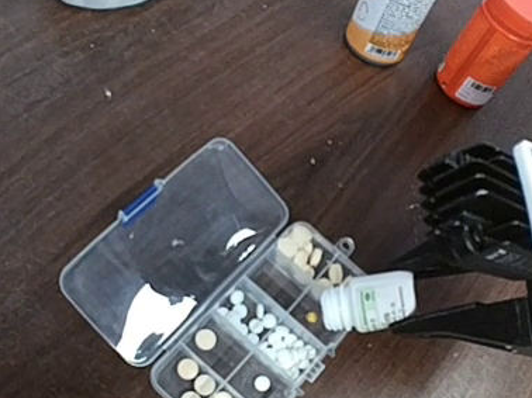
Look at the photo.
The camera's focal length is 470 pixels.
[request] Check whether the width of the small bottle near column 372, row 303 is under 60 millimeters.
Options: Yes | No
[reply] Yes
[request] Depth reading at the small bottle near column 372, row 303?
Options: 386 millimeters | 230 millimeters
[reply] 230 millimeters
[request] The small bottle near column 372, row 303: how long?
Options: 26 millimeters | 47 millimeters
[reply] 47 millimeters
